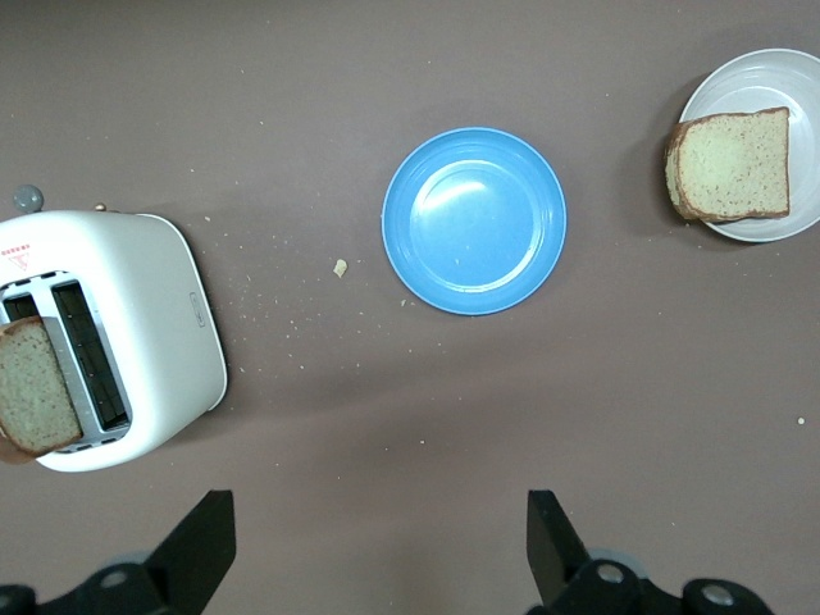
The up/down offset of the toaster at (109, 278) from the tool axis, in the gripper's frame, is 6.9 cm up.
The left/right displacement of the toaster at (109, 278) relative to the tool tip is 24.0 cm to the left.
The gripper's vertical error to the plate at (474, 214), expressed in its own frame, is 13.6 cm up.
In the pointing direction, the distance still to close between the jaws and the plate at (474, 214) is 39.4 cm.
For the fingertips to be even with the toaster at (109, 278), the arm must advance 24.6 cm.
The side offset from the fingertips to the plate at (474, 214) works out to 7.6 cm to the right.
